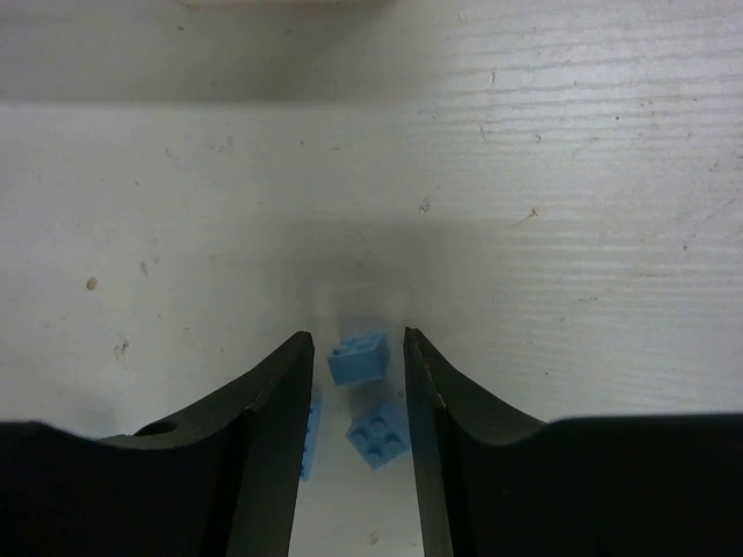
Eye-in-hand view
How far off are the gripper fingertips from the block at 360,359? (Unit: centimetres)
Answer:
0.6 cm
